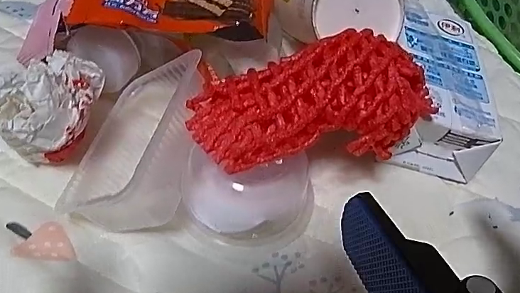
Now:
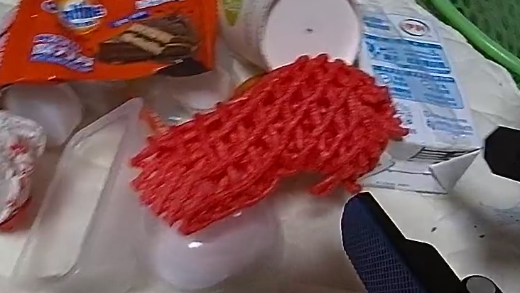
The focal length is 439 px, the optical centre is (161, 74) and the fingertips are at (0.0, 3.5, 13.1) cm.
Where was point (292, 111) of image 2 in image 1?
[338, 72]
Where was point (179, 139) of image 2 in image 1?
[233, 88]
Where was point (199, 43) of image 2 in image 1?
[255, 12]
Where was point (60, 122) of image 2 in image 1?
[119, 69]
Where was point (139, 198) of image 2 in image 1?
[191, 136]
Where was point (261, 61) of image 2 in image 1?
[309, 36]
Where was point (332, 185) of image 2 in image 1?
[365, 146]
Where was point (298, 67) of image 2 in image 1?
[345, 37]
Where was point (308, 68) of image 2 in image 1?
[354, 38]
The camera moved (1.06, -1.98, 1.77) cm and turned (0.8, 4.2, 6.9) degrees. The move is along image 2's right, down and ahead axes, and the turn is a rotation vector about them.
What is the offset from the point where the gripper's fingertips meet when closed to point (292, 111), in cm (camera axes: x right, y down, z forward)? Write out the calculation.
Match in image 1: (338, 72)
Lens distortion: small
Without the rotation = (338, 72) rotated by (-0.8, -4.2, -6.9) degrees = (301, 59)
Shift in y = 59 - 111 = -52 px
Pixels from centre = 59 - 74 = -15 px
Depth = (focal length * move down - pixels from centre * move ahead) / shift = (439 * (-1.98) - (-15) * 1.77) / (-52) = (-869.22 - (-26.55)) / (-52) = -842.67 / (-52) = 16.2 cm
Right of the camera ≈ 5.0 cm
Down from the camera ≈ 1.4 cm
From the fingertips = (right, down, depth) - fingertips = (5.0, 1.4, 16.2) - (0.0, 3.5, 13.1) = (5.0, -2.1, 3.1) cm
Is that point where the fingertips would close? no
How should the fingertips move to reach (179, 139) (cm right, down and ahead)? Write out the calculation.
Match in image 1: (233, 88)
Lens distortion: small
Without the rotation = (233, 88) rotated by (-0.8, -4.2, -6.9) degrees = (202, 87)
Shift in y = 87 - 139 = -52 px
Pixels from centre = 87 - 74 = 13 px
Depth = (focal length * move down - pixels from centre * move ahead) / shift = (439 * (-1.98) - 13 * 1.77) / (-52) = (-869.22 - 23.01) / (-52) = -892.23 / (-52) = 17.2 cm
Right of the camera = (x - centre x) * depth / focal length = (179 - 161) * 17.2 / 439 = 0.7 cm
Down from the camera = (y - centre y) * depth / focal length = (139 - 74) * 17.2 / 439 = 2.5 cm
From the fingertips = (right, down, depth) - fingertips = (0.7, 2.5, 17.2) - (0.0, 3.5, 13.1) = (0.7, -1.0, 4.1) cm
Is that point where the fingertips would close? no
